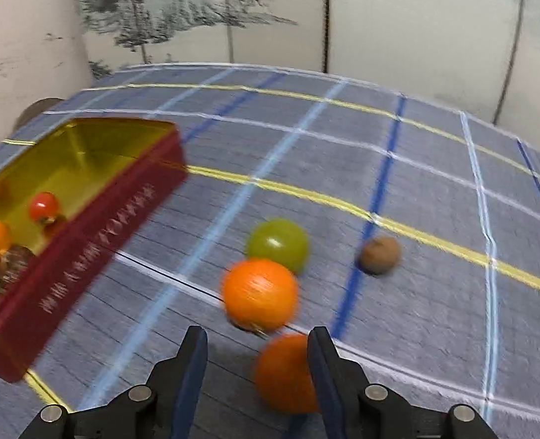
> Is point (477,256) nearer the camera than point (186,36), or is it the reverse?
Point (477,256).
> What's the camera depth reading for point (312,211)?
232 mm.
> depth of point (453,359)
142 mm.
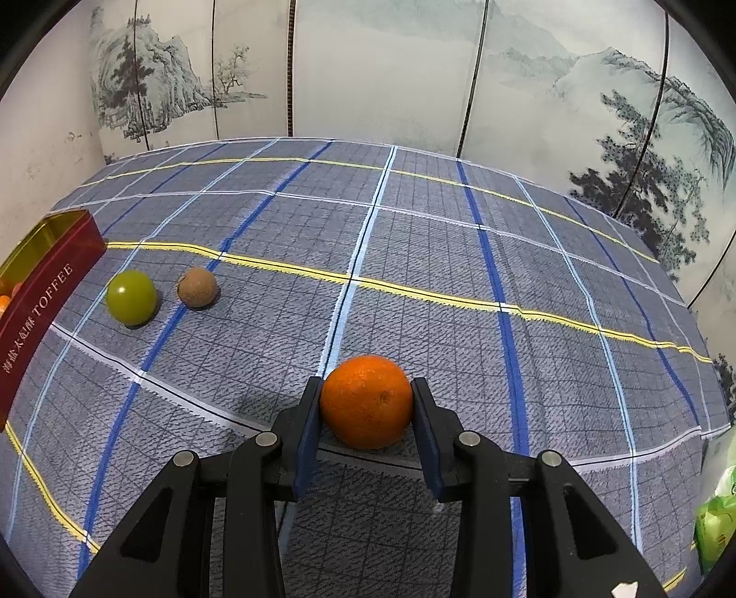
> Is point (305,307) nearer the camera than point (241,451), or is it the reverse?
Point (241,451).
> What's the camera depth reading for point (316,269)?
192 mm.
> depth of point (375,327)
163 mm.
